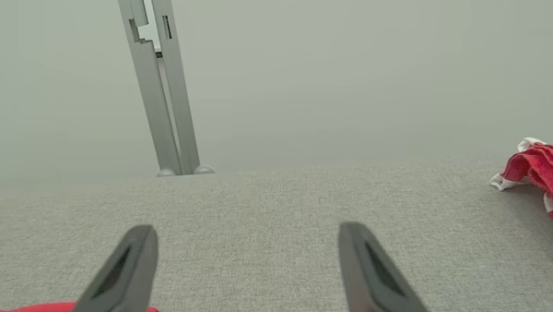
I'm trying to tell which is farther from the camera, the surface at (141, 245) or the surface at (70, 222). Reply in plain English. The surface at (70, 222) lies farther out.
Guess how far the surface at (37, 308) is from the lens. Round it. Reply in plain English. The surface at (37, 308) sits about 26 cm away.
I want to know how far the surface at (452, 295) is from the camera. Round it. Reply in plain English. It's roughly 30 cm from the lens.
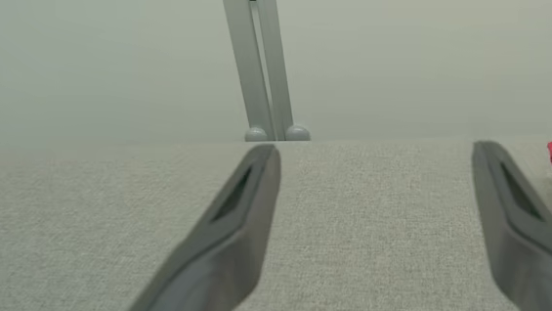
I'm trying to tell which is farther from the camera, the surface at (467, 22) or the surface at (418, 152). Reply in plain English. The surface at (467, 22) lies farther out.
Guess how far the surface at (387, 255) is from the lens. Round it. Reply in plain English. The surface at (387, 255) sits about 32 cm away.
I want to know how far the surface at (288, 89) is from the camera. Round it. Reply in plain English. It's roughly 80 cm from the lens.
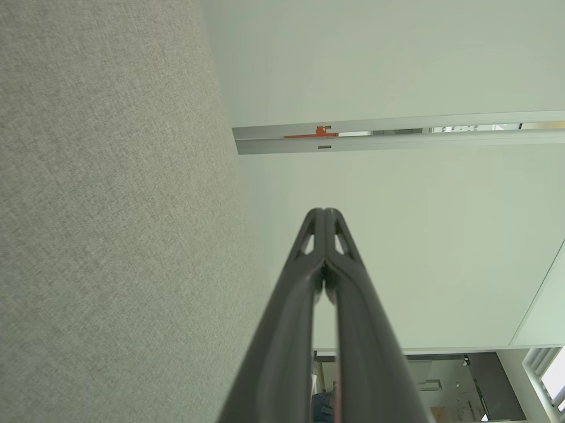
I'm trying to tell which is farther from the camera, the surface at (281, 173) or the surface at (31, 277). Reply in plain English. The surface at (281, 173) lies farther out.
Guess how far the surface at (544, 204) is from the lens. Round it. Reply in plain English. The surface at (544, 204) sits about 74 cm away.
I want to know how far the surface at (160, 98) is from the camera. Round it. Reply in plain English. It's roughly 25 cm from the lens.
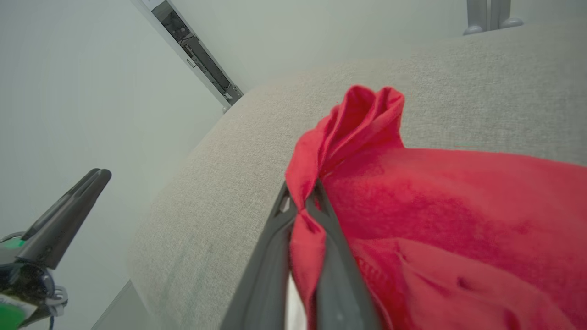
I'm trying to tell which is farther from the camera, the surface at (195, 102) or the surface at (144, 225). Reply in plain English. The surface at (195, 102) lies farther out.
Guess how far the surface at (114, 18) is from the lens. Round it. Reply in plain English. The surface at (114, 18) sits about 67 cm away.
I want to know how far the surface at (46, 17) is from the camera. Round it. Reply in plain English. It's roughly 56 cm from the lens.
